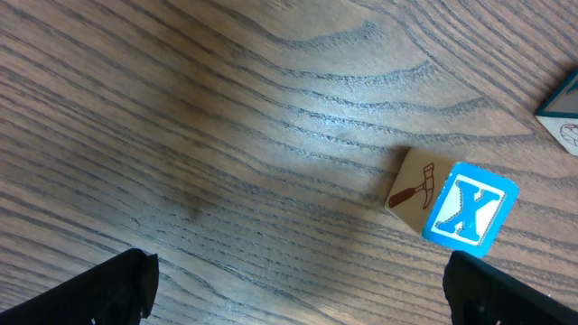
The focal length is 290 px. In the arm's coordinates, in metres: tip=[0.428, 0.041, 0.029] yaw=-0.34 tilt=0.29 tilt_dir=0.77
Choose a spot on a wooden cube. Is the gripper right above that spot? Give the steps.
Wooden cube: pixel (450, 199)
Going straight down, the gripper lands at: (276, 223)
Gap right in the image ≈ 0.060 m
Gap up in the image ≈ 0.019 m
Image right, in the arm's axes = (cos(yaw), sin(yaw)) = (cos(-0.34), sin(-0.34)) = (0.943, -0.333)
Image up, in the arm's axes = (-sin(yaw), cos(yaw)) = (0.333, 0.943)
Move = gap right × image right + gap up × image up = 0.060 × (0.943, -0.333) + 0.019 × (0.333, 0.943) = (0.063, -0.002) m
Goal = tip + move = (0.428, 0.041) + (0.063, -0.002) = (0.491, 0.039) m
Length of the move = √(0.063² + (-0.002)²) = 0.063 m
Lined up (within 0.02 m)? 0.063 ≥ 0.02, so no
